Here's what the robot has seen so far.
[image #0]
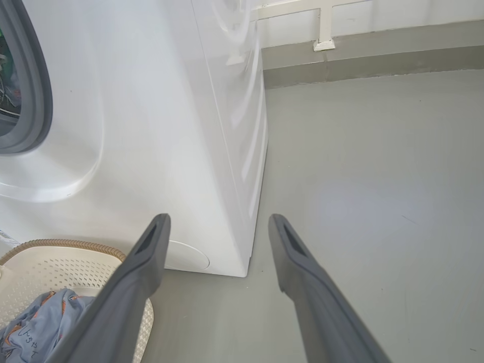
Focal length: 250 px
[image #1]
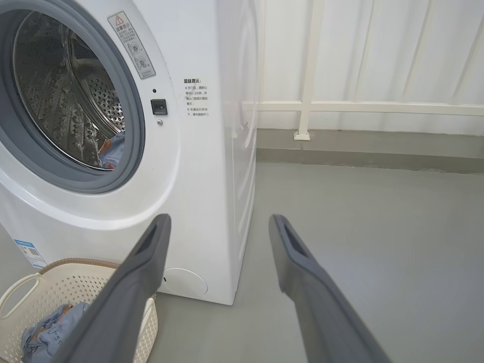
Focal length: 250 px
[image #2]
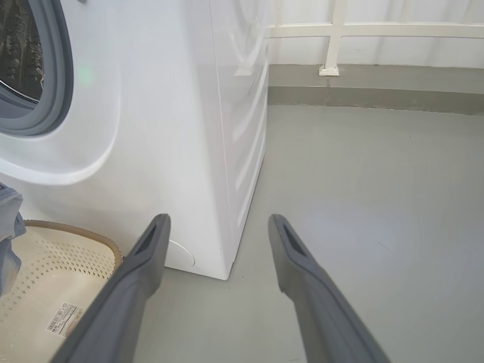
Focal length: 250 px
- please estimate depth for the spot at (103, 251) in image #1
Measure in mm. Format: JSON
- {"result_mm": 500}
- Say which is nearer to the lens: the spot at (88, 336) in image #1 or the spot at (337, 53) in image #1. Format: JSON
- {"result": "spot at (88, 336) in image #1"}
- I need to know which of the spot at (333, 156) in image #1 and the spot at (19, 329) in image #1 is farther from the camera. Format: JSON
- {"result": "spot at (333, 156) in image #1"}
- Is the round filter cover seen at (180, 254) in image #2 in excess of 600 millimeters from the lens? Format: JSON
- {"result": false}
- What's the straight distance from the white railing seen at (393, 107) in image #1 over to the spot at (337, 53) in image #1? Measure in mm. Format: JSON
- {"result_mm": 318}
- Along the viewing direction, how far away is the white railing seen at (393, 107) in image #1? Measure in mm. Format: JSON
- {"result_mm": 1056}
